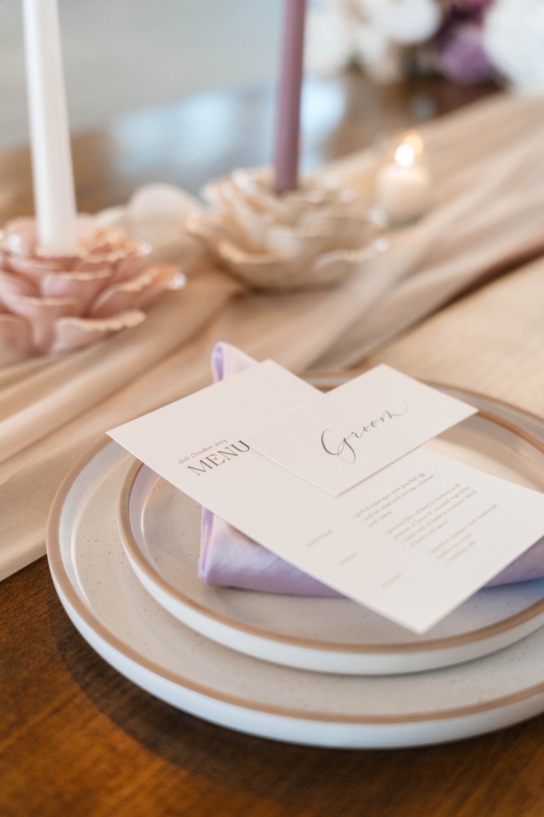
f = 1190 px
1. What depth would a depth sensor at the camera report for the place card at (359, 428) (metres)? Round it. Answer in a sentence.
The range from the camera to the place card at (359, 428) is 0.48 meters.
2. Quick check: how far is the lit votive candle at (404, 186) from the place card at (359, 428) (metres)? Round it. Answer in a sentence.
A string stretched from the lit votive candle at (404, 186) to the place card at (359, 428) would measure 0.33 meters.
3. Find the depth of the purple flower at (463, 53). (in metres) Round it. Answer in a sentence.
In this image, the depth of the purple flower at (463, 53) is roughly 1.17 meters.
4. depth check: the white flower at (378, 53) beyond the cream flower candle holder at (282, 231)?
Yes
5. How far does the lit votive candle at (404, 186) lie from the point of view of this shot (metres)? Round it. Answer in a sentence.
The camera sees the lit votive candle at (404, 186) at a depth of 0.77 meters.
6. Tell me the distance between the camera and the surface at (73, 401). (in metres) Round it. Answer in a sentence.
The camera sees the surface at (73, 401) at a depth of 0.57 meters.
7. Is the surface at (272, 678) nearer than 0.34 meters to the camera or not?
No
